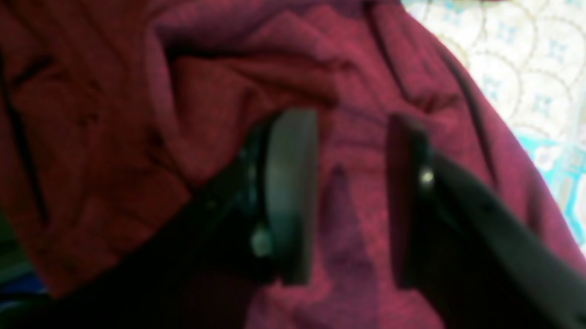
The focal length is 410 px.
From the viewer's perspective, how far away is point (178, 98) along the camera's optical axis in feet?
0.507

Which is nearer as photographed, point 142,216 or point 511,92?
point 142,216

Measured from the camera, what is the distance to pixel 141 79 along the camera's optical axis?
0.160 m

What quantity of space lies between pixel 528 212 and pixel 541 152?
0.031 meters

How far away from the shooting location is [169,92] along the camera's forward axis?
6.03 inches

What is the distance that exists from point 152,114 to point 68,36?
0.046 meters

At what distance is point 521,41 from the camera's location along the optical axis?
7.27 inches

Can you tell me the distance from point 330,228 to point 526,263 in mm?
107

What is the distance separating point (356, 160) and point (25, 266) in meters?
0.267

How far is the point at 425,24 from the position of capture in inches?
7.16

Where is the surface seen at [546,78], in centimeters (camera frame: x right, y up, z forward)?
(12.4, 4.2, 18.5)

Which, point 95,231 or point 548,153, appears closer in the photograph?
point 95,231

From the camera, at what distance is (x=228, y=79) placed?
155 mm

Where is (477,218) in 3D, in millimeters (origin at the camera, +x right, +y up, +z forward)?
(34, -10, 71)

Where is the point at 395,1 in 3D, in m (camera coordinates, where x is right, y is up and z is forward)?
(0.046, 0.072, 0.176)

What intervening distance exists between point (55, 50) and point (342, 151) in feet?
0.377

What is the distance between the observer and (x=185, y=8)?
0.532 feet

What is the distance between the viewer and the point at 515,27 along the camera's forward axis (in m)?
0.185

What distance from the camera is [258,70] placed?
0.158 meters

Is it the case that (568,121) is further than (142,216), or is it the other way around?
(568,121)

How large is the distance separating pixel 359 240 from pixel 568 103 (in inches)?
4.96
